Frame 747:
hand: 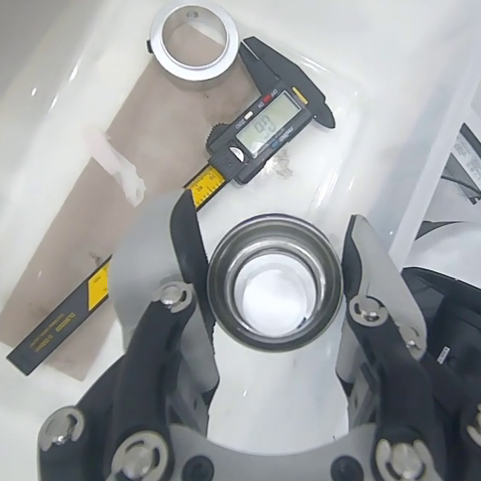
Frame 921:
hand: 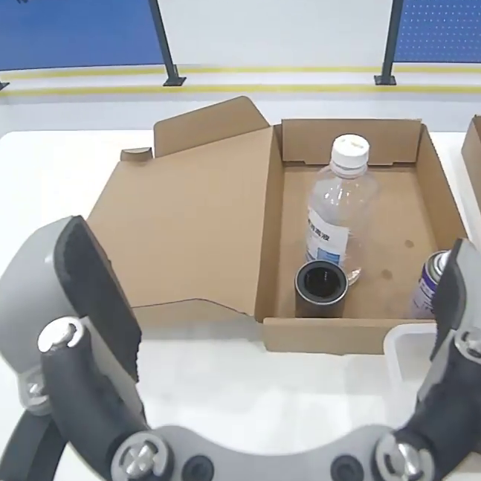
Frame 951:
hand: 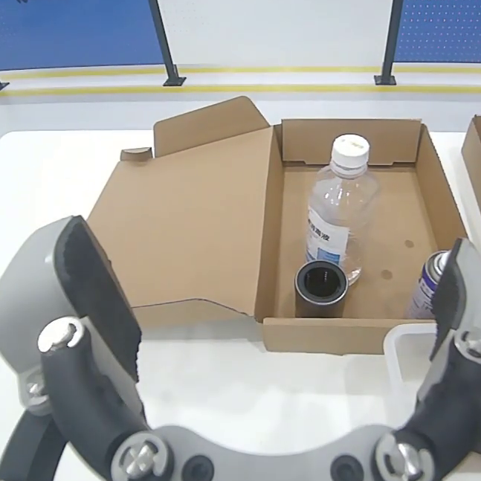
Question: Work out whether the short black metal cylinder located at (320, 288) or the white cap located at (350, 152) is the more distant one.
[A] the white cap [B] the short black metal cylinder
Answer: [B]

